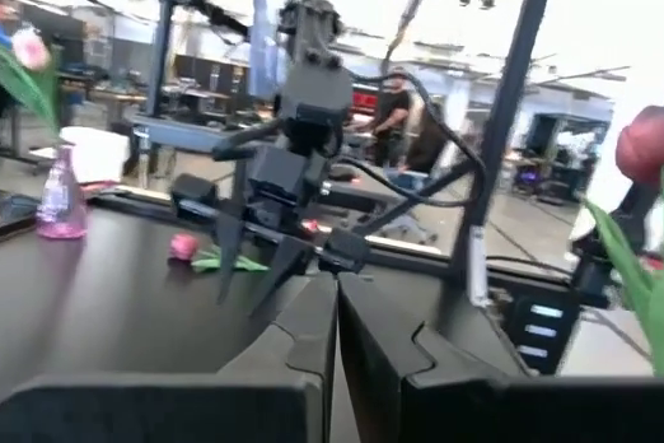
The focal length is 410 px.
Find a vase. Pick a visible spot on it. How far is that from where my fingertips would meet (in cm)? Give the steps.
Where the fingertips would meet: at (338, 289), depth ≈ 11.0 cm
Vase: at (62, 209), depth ≈ 62.2 cm
Ahead = object depth - fingertip depth = 62.2 - 11.0 = 51.2 cm
Right of the fingertips ≈ -37.1 cm
Down from the fingertips ≈ -3.2 cm
Straight-line distance = √(ahead² + right² + down²) = √(51.2² + (-37.1)² + (-3.2)²) = 63.3 cm
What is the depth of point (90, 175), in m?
3.081
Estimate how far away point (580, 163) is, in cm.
466.3
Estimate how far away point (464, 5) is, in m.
4.386
